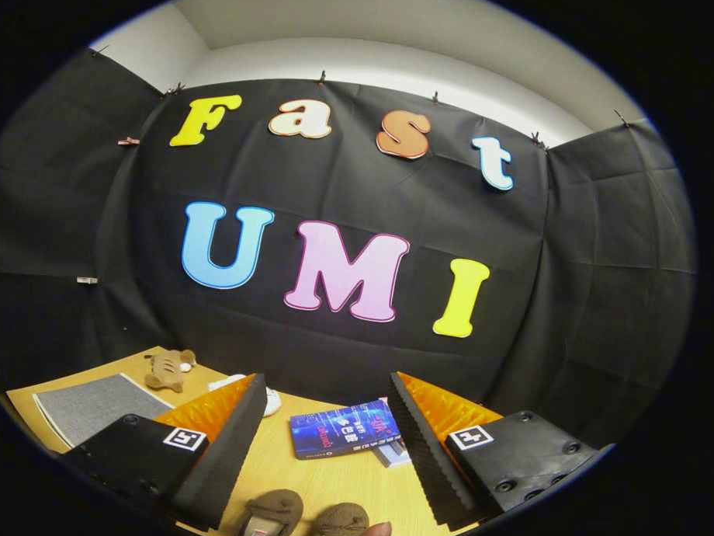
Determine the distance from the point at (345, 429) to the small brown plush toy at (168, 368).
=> approximately 0.555 meters
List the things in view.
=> Gripper jaws, a wooden table, a brown plush toy, a grey mat, a blue book or box, brown slippers, a white object, and colourful letters on a black cloth held by clips.
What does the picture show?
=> A fisheye view past two black and orange gripper jaws shows a wooden table with a few items on it, in front of a black cloth backdrop with colourful letters.
